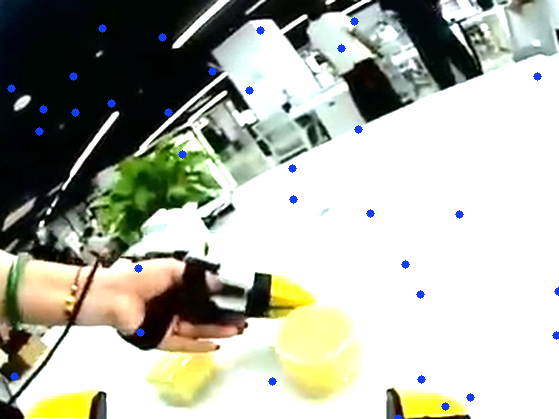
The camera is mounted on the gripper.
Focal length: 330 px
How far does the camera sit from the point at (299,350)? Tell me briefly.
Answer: Estimated at 10.4 inches.
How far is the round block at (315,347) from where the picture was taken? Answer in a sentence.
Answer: That's 10.2 inches.
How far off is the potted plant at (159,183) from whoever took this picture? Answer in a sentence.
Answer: I'd say 32.2 inches.
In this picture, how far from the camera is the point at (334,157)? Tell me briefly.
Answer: Roughly 37.4 inches from the viewpoint.
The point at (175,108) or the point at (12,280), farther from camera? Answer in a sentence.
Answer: The point at (175,108), it's more distant.
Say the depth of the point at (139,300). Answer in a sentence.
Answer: I'd say 10.5 inches.
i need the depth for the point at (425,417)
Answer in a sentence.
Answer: It's roughly 3.1 inches from the lens.
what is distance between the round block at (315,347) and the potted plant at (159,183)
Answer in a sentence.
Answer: The distance is about 26.9 inches.
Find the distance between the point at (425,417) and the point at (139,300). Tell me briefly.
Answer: ~10.1 inches
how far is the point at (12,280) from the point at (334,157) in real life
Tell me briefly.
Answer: Roughly 34.0 inches.
